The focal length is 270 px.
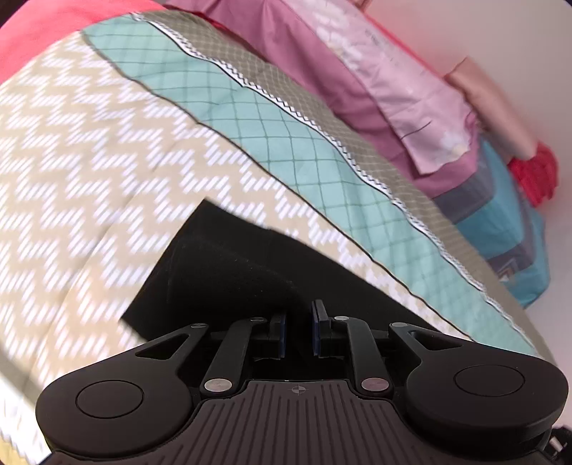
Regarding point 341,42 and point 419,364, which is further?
point 341,42

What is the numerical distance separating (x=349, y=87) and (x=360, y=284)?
22.71 inches

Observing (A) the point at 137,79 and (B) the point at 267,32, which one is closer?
(A) the point at 137,79

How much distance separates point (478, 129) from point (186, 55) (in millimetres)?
1054

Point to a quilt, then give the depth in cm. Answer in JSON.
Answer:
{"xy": [89, 150], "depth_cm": 17.3}

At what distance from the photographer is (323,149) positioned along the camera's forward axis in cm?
27.5

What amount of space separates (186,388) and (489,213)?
95.3cm

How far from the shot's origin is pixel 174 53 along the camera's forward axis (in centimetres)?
23.3

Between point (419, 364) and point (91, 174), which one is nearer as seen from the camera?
point (419, 364)

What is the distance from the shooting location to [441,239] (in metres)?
0.346

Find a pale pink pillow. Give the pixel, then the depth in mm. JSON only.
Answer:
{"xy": [410, 104], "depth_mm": 608}

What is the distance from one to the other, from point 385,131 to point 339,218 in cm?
53.8

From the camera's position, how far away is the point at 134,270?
175mm

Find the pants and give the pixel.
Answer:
(222, 271)

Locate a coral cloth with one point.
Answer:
(39, 32)

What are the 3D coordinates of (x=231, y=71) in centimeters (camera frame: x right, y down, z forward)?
(-7.5, -20.1, 26.1)

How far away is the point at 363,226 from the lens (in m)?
0.285

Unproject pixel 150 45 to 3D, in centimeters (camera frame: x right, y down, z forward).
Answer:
(-17.2, -23.4, 21.7)

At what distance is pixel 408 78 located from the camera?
0.640 meters

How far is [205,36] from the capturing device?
0.261 m

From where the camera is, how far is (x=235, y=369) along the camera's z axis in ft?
0.224

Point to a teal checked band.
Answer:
[271, 129]
